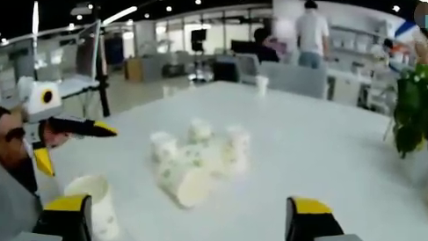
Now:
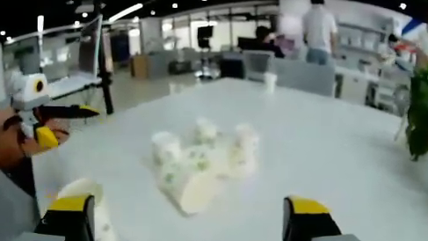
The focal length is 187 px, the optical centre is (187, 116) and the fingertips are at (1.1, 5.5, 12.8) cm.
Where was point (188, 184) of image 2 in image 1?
[184, 180]
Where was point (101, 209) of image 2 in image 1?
[106, 201]
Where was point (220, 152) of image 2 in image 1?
[213, 151]
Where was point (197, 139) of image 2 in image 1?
[192, 139]
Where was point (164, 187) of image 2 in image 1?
[162, 183]
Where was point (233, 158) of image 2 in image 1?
[225, 157]
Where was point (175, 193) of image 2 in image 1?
[172, 188]
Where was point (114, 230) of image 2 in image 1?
[118, 221]
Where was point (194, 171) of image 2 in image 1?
[190, 167]
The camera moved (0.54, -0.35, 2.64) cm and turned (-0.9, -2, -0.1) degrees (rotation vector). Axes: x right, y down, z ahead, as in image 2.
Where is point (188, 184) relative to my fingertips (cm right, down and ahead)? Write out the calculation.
In image 1: (184, 180)
Lens distortion: small
Without the rotation = (184, 180) rotated by (0.9, 2, 0.1) degrees = (190, 177)
Parallax in y = 177 - 184 = -7 px, too small to triangulate
Estimated depth ≈ 25.8 cm
Right of the camera ≈ 0.2 cm
Down from the camera ≈ 9.8 cm
Offset = (right, down, depth) - fingertips = (0.2, 9.8, 25.8) - (1.1, 5.5, 12.8) = (-0.9, 4.3, 13.0) cm
Is that point where the fingertips would close? no
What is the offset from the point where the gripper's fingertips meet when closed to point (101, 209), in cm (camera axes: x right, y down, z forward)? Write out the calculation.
In image 1: (106, 201)
Lens distortion: too large to triangulate
Estimated depth ≈ 18.4 cm
Right of the camera ≈ -10.1 cm
Down from the camera ≈ 11.0 cm
Offset = (right, down, depth) - fingertips = (-10.1, 11.0, 18.4) - (1.1, 5.5, 12.8) = (-11.2, 5.5, 5.6) cm
Is that point where the fingertips would close? no
